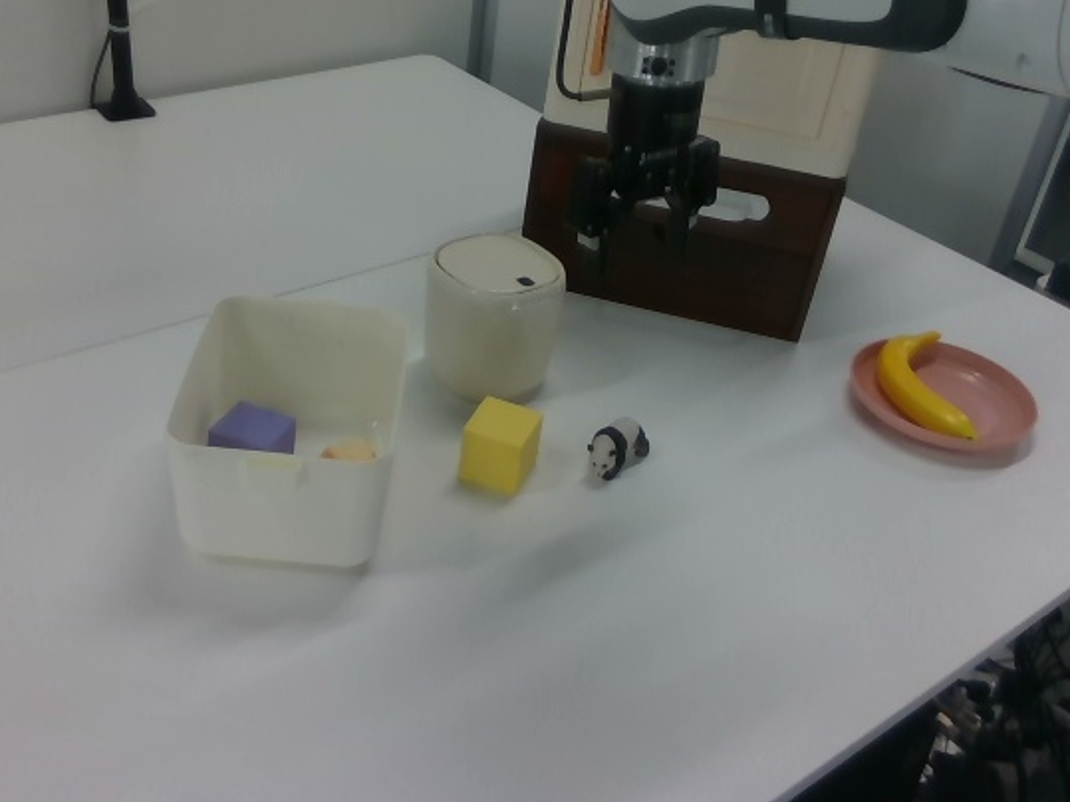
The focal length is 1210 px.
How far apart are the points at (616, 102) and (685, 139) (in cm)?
6.3
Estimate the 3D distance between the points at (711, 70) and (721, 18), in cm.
18.4
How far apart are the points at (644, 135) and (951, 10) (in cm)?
31.9
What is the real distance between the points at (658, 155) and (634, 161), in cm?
2.5
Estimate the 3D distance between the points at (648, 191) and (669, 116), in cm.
7.6
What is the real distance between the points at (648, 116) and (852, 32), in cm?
26.0
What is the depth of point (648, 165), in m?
0.989
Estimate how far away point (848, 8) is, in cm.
69.5
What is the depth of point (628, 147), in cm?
97.1
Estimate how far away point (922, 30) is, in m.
0.673
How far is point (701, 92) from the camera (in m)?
0.955
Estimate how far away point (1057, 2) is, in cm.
63.7
